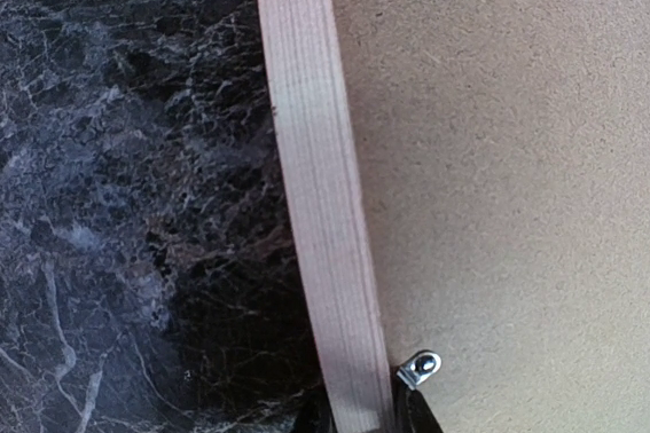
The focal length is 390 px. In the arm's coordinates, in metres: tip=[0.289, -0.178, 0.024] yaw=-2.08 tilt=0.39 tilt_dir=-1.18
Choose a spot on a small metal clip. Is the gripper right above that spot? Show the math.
Small metal clip: at (424, 363)
Spot straight below the gripper: (355, 384)
Gap right in the picture ~ 0.019 m
Gap up in the picture ~ 0.006 m
Picture right, in the arm's axes = (cos(yaw), sin(yaw)) = (cos(-2.08), sin(-2.08)) = (-0.487, -0.873)
Picture up, in the arm's axes = (-sin(yaw), cos(yaw)) = (0.873, -0.487)
Move = gap right * picture right + gap up * picture up = 0.019 * (-0.487, -0.873) + 0.006 * (0.873, -0.487) = (-0.004, -0.020) m
New position = tip + move = (0.289, -0.178) + (-0.004, -0.020) = (0.285, -0.198) m
Length of the move = sqrt((-0.004)**2 + (-0.020)**2) = 0.02040 m
Lined up (within 0.02 m)? 0.02040 >= 0.02, so no
